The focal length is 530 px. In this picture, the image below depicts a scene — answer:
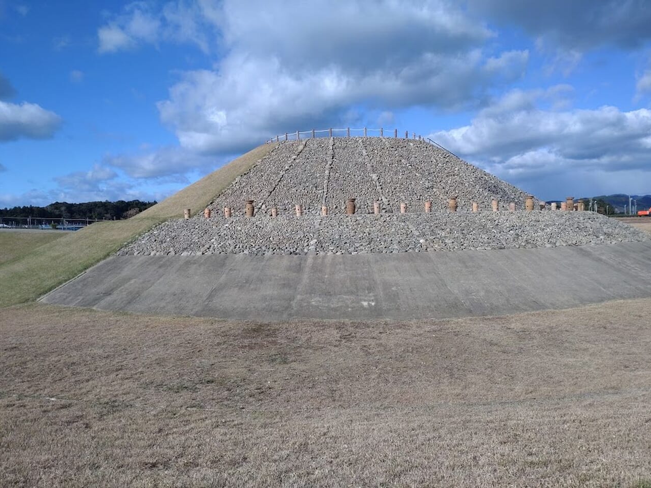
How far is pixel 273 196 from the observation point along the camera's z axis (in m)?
35.2

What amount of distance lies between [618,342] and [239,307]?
38.8 feet

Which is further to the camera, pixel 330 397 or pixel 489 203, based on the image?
pixel 489 203

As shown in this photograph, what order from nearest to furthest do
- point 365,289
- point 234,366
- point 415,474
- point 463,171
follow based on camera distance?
point 415,474
point 234,366
point 365,289
point 463,171

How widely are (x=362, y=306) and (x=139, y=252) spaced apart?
13055 millimetres

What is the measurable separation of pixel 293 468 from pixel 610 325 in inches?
515

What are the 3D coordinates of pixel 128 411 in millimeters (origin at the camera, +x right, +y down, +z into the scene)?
(-3069, 2621, 8223)

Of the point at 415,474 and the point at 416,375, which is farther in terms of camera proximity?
the point at 416,375

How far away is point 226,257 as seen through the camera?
23803 millimetres

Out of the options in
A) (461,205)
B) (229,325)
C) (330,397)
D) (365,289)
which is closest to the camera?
(330,397)

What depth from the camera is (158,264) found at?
2387cm

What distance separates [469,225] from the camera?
26.5 m

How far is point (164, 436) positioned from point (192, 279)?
50.2 ft

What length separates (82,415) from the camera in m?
7.87

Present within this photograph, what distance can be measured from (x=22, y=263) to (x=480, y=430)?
27.9 metres

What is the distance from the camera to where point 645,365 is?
11232 mm

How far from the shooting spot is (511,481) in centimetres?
495

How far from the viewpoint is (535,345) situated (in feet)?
45.1

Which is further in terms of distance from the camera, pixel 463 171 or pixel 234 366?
pixel 463 171

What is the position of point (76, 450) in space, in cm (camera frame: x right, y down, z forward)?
(-289, 239, 611)

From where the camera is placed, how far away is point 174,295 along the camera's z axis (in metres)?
20.4

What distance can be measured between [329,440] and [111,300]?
1636 centimetres

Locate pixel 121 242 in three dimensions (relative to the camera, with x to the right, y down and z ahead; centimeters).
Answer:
(-1072, -8, 2770)
